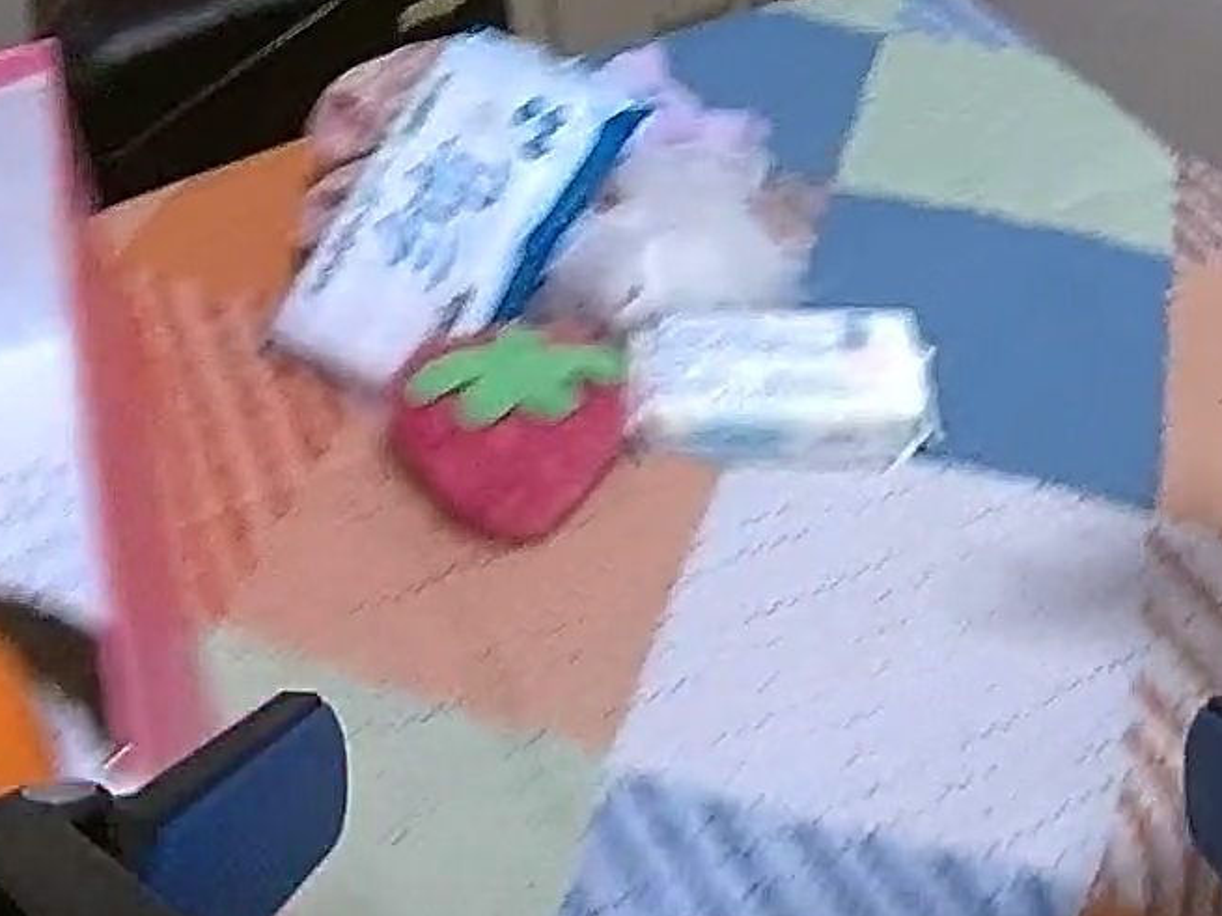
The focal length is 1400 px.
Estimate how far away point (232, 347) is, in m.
0.434
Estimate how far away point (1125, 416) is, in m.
0.413
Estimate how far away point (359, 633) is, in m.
0.355
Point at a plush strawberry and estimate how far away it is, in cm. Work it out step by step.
Location: (512, 416)
Edges: (395, 401), (617, 458)
Apparent span = sqrt((617 - 395)^2 + (458 - 401)^2) = 229 px
Physical span ≈ 6.2 cm
Distance from the camera = focal length * physical span / apparent span = 1400 * 6.2 / 229 = 37.9 cm
